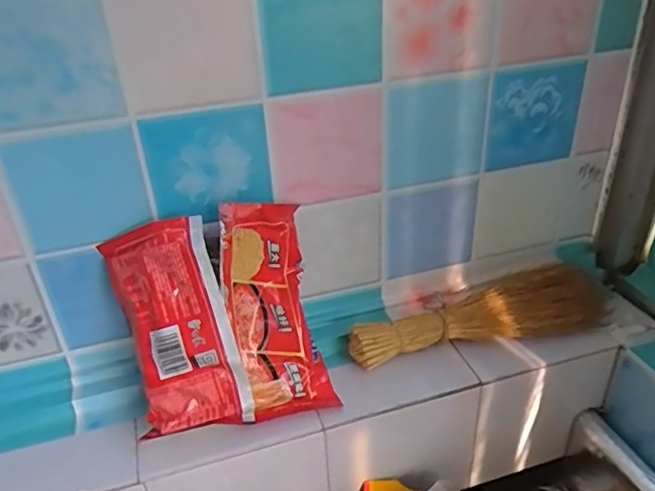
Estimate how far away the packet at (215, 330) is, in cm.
46.5
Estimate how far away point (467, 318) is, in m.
0.54
